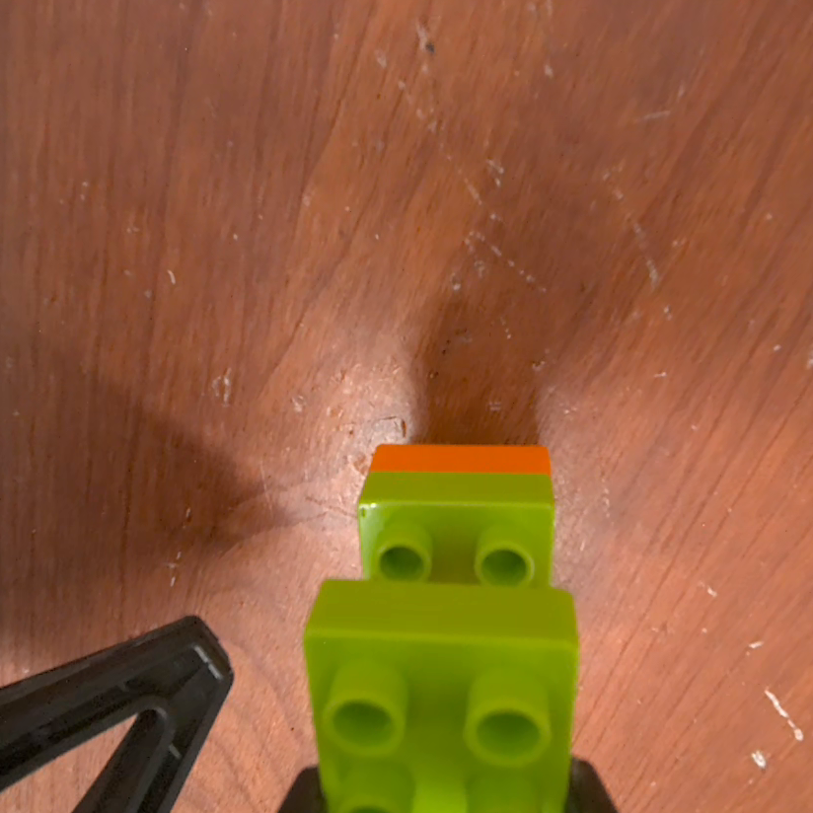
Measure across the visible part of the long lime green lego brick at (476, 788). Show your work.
True size ≈ 3.0 cm
Edge pixels: (323, 783), (566, 791)
Size in the image = √((566 − 323)² + (791 − 783)²) = 243 px
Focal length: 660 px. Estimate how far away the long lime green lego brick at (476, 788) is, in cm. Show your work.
Distance = focal length × true size / size in the image = 660 × 3.0 / 243 = 8.1 cm
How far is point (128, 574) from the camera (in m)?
0.164
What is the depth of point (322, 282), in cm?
13.1
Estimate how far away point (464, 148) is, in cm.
11.9
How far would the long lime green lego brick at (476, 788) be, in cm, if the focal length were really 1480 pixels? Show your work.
Distance = focal length × true size / size in the image = 1480 × 3.0 / 243 = 18.3 cm
